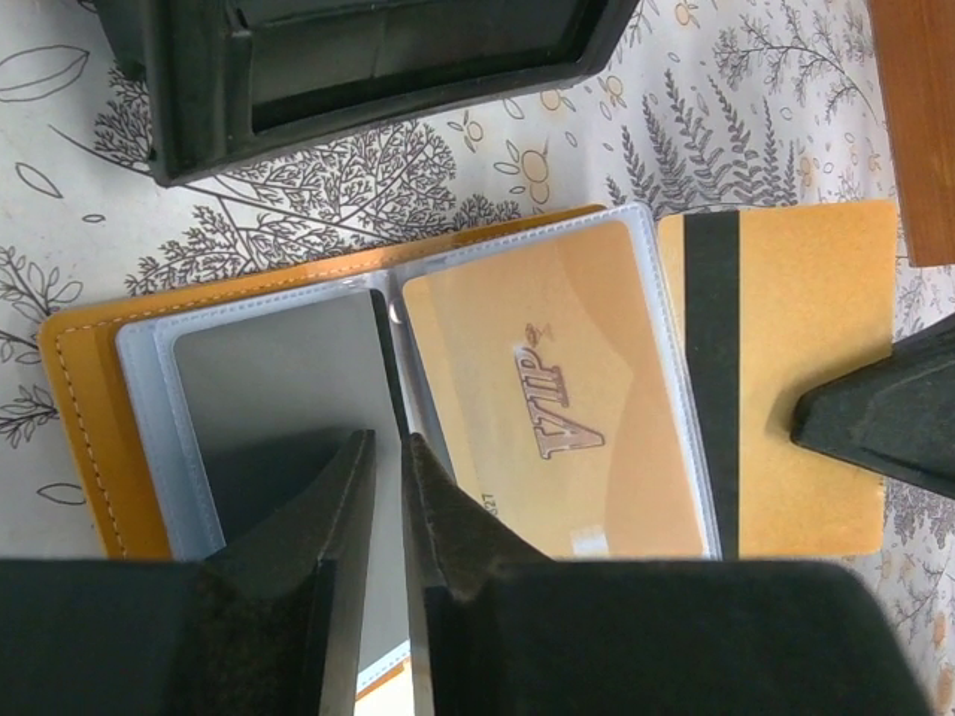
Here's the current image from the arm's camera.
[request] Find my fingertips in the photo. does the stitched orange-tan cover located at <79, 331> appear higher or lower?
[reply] The stitched orange-tan cover located at <79, 331> is higher in the photo.
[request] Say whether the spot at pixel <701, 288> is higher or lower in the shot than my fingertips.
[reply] In the shot, the spot at pixel <701, 288> appears higher than the fingertips.
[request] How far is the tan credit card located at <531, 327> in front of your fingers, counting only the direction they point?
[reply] About 3.2 cm along the axis.
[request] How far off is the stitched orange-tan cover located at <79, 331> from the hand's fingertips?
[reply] Approximately 6.9 cm.
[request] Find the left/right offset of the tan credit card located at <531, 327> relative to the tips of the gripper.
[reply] I'd say 3.7 cm right.
